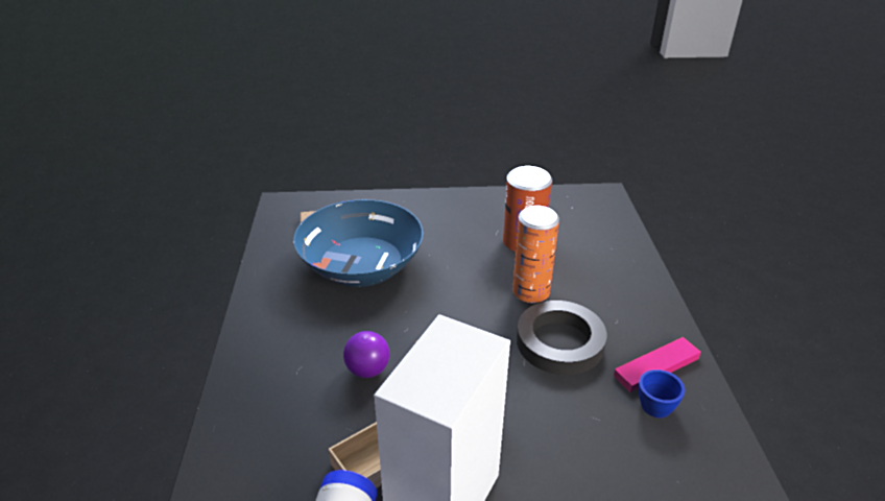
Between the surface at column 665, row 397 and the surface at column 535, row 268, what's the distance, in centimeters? 23.0
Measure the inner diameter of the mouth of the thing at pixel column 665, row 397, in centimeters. 4.4
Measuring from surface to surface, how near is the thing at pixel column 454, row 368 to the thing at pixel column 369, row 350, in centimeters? 12.0
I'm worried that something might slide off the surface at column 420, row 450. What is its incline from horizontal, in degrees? 90
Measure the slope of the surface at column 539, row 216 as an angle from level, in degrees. 0
